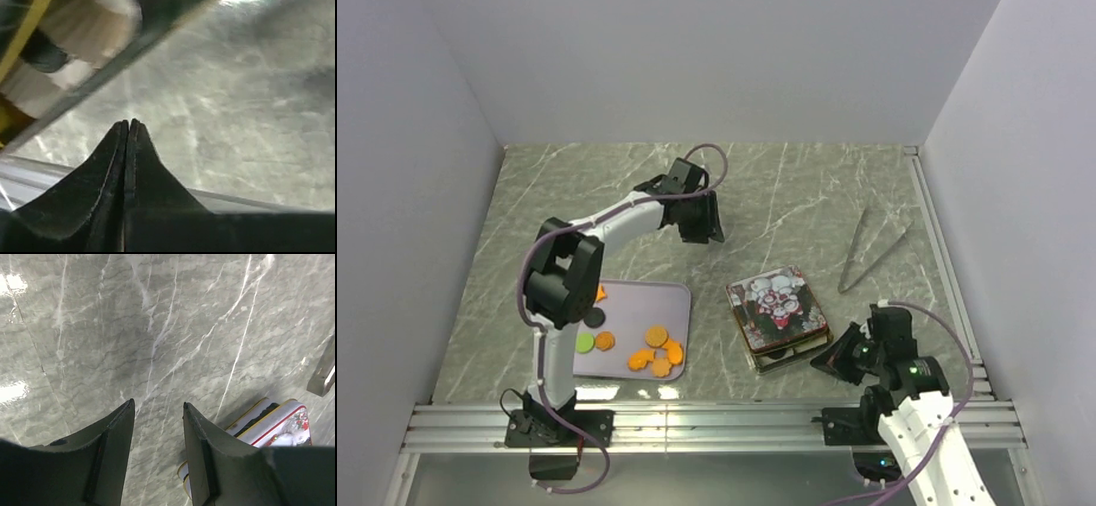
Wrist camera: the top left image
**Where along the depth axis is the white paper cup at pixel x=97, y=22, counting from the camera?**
Around 17.0 cm.

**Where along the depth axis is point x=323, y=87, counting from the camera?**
Around 14.2 cm.

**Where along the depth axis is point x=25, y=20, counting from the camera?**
Around 10.8 cm.

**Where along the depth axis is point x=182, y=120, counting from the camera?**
Around 19.5 cm.

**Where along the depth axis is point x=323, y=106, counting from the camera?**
Around 14.6 cm.

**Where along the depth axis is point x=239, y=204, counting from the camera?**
Around 20.5 cm.

